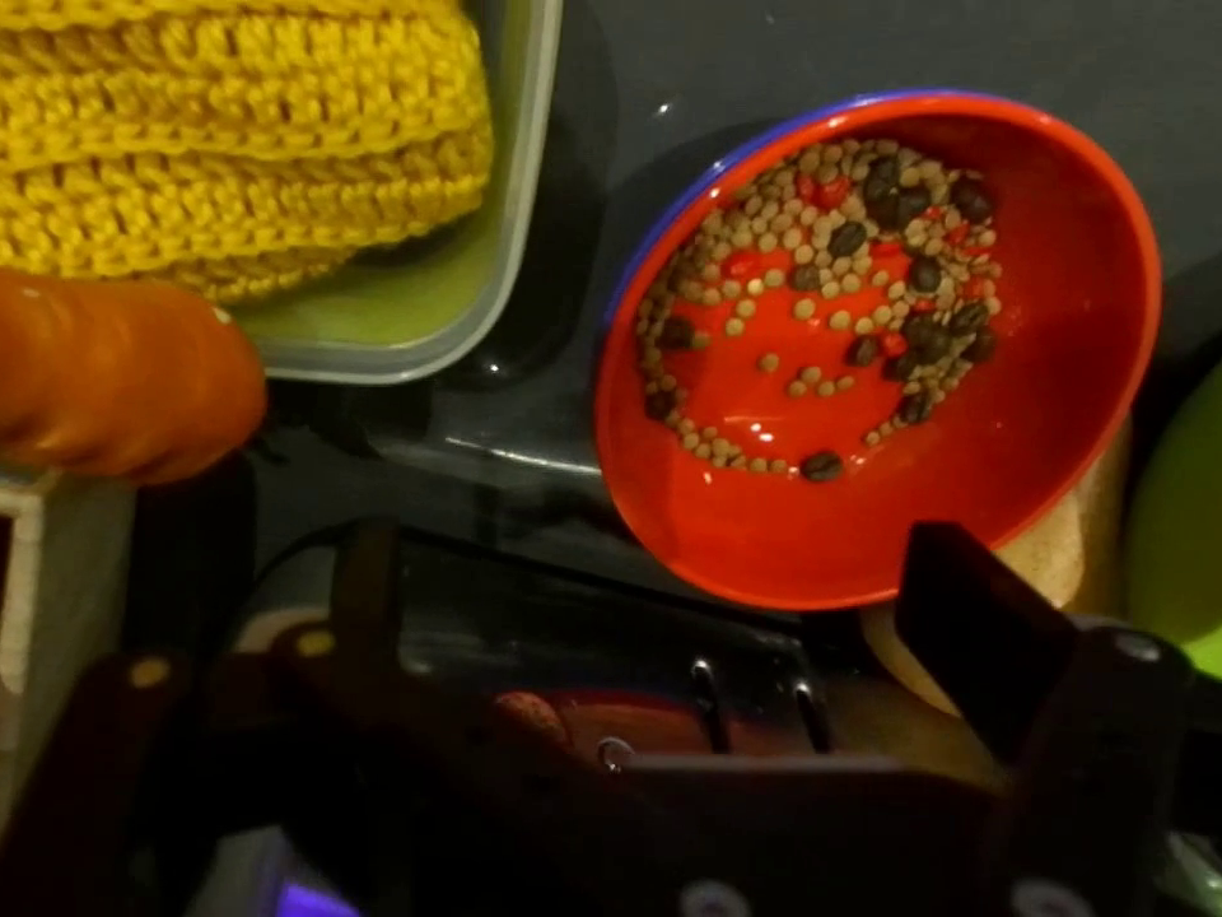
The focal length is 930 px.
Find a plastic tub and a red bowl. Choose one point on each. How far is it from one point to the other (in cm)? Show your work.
Plastic tub: at (416, 313), depth ≈ 22.2 cm
Red bowl: at (1068, 333), depth ≈ 25.1 cm
Offset in the image plane ≈ 17.3 cm
Depth offset = 25.1 − 22.2 = 2.9 cm
Total distance = √(offset in the image plane² + depth offset²) = √(17.3² + 2.9²) = 17.5 cm
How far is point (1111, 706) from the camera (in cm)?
9.8
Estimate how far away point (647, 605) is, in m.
0.30
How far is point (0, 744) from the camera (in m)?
0.22
